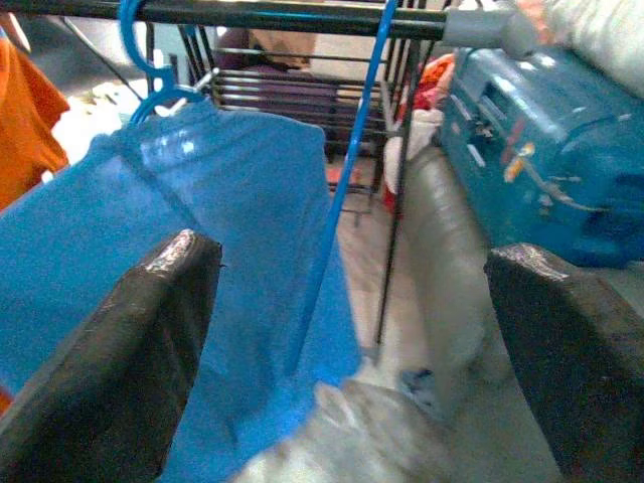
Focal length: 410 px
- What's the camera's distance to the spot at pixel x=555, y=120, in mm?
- 525 mm.
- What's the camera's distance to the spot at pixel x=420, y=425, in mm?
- 876 mm.
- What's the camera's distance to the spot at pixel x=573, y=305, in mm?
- 70 mm.
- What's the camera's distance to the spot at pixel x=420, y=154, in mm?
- 1061 mm.
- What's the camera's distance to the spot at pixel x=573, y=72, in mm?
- 624 mm.
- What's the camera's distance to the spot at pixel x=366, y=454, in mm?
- 826 mm.
